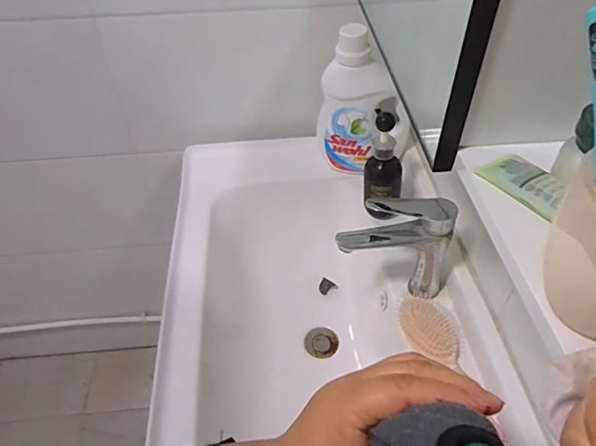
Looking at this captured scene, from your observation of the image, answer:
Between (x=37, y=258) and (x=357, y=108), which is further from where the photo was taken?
(x=37, y=258)

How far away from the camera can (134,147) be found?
3.276 feet

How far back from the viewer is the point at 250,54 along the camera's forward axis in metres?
0.905

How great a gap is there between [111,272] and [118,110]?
0.500 meters

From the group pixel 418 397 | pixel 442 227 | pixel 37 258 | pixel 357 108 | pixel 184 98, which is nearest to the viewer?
pixel 418 397

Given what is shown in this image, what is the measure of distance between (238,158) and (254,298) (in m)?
0.267

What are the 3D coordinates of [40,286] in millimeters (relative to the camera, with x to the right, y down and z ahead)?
(-678, 166, 1259)

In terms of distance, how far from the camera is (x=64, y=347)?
1393 mm

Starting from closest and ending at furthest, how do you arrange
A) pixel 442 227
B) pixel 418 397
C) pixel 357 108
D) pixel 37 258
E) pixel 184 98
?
pixel 418 397
pixel 442 227
pixel 357 108
pixel 184 98
pixel 37 258

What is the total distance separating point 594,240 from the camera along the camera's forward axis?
243 millimetres

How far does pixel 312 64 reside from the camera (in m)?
0.937

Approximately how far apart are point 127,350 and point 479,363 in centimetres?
107.8

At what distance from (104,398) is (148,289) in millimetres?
350

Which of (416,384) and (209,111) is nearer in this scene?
(416,384)

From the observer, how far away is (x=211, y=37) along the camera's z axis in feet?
2.793

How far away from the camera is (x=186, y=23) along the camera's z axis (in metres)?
0.819

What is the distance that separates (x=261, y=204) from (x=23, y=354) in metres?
0.991

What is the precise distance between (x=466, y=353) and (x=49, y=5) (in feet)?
3.097

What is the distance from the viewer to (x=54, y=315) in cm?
131.9

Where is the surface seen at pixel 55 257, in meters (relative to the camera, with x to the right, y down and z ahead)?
(-0.617, 0.088, 1.215)

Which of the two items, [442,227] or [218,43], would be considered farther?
[218,43]

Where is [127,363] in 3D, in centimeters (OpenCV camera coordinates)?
(-49.4, 40.8, 138.8)

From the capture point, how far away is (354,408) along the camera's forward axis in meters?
0.251
